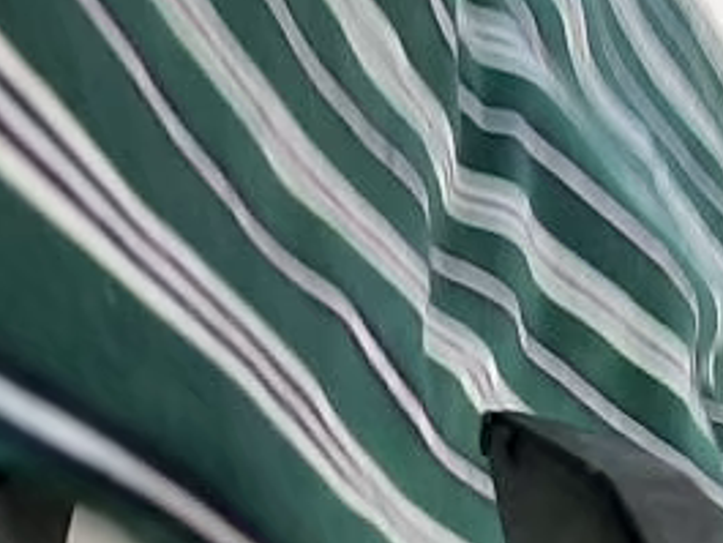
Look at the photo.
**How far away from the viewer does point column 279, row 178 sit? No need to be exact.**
13 cm.

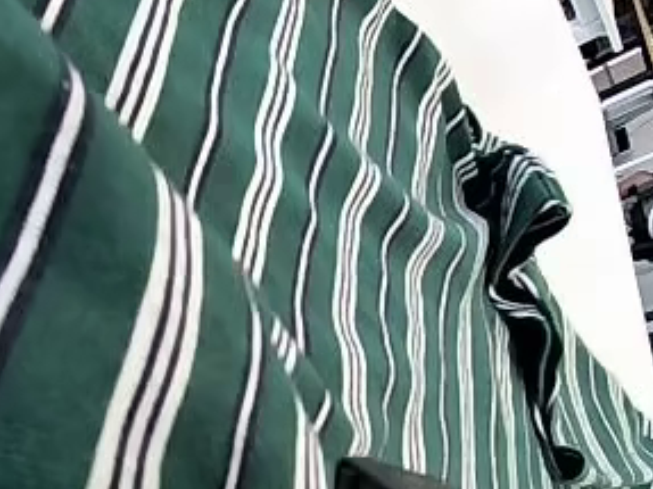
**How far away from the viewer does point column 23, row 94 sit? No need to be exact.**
8 cm.

